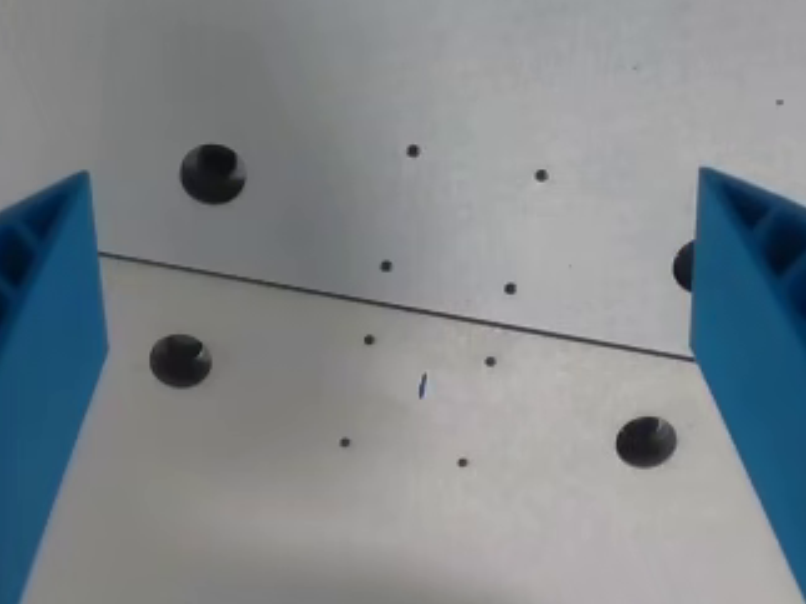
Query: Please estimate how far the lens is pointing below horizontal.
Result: 60 degrees.
